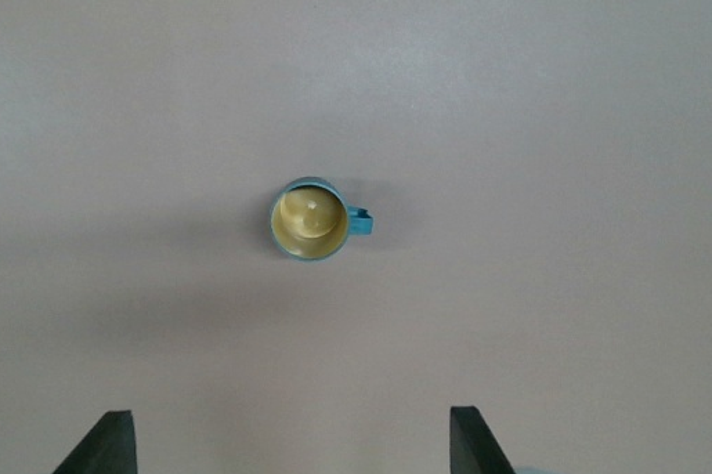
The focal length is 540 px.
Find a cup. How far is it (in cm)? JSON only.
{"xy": [314, 221], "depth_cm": 61.6}
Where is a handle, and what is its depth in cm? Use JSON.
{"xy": [360, 220], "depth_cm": 58.7}
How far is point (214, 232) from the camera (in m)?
0.638
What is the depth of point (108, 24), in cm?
59.7
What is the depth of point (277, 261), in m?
0.644
